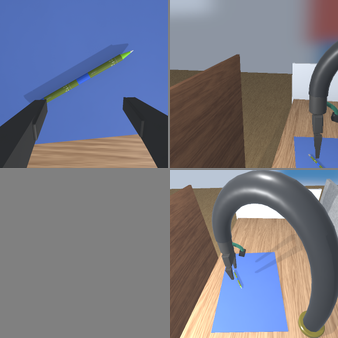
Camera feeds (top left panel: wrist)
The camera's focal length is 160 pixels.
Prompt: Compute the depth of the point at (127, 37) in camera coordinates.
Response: approximately 0.166 metres

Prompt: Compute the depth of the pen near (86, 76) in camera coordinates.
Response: approximately 0.167 metres

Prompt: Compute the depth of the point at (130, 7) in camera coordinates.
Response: approximately 0.158 metres

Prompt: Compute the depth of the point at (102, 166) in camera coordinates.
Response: approximately 0.213 metres

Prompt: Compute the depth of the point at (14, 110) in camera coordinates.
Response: approximately 0.180 metres

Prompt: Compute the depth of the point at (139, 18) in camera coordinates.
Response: approximately 0.161 metres

